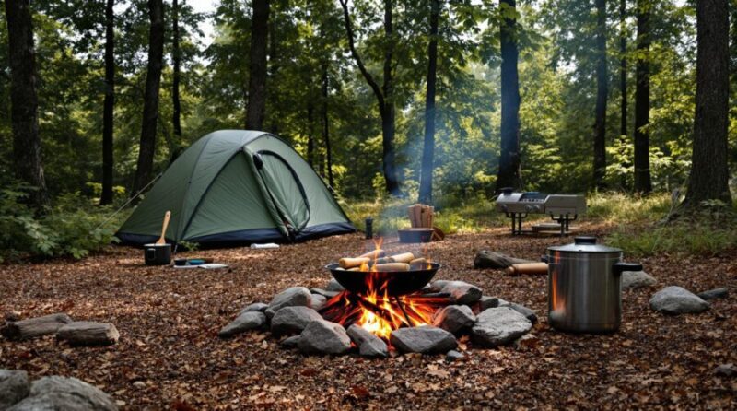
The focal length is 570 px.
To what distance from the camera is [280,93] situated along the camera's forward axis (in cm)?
2197

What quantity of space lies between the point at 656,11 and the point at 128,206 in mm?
16679

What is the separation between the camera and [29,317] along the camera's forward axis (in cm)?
483

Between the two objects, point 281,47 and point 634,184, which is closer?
point 634,184

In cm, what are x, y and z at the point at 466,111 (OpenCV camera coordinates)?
(326, -311, 1888)

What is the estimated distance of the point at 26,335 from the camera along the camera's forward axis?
158 inches

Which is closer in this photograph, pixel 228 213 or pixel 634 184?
pixel 228 213

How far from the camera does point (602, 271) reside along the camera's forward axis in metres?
3.85

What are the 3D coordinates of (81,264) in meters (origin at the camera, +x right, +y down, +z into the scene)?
(-4.00, 0.83, 7.92)

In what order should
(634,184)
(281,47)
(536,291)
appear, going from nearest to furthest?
(536,291) → (634,184) → (281,47)

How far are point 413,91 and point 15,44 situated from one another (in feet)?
43.6

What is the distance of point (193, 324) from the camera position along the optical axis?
4.50m

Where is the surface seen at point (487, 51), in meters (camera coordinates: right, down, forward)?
(2.96, -3.83, 14.09)

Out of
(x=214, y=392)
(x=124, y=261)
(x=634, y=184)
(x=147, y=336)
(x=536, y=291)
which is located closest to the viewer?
(x=214, y=392)

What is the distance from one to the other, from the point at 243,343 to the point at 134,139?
26.7 m

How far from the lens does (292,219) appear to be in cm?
1026

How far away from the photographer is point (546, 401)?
287cm

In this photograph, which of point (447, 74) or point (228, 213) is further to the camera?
point (447, 74)

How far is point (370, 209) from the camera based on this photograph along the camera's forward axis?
16109mm

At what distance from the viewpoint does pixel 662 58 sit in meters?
14.5

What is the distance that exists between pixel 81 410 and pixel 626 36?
1879cm

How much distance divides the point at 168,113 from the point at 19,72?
1507 centimetres

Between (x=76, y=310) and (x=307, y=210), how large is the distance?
5858mm
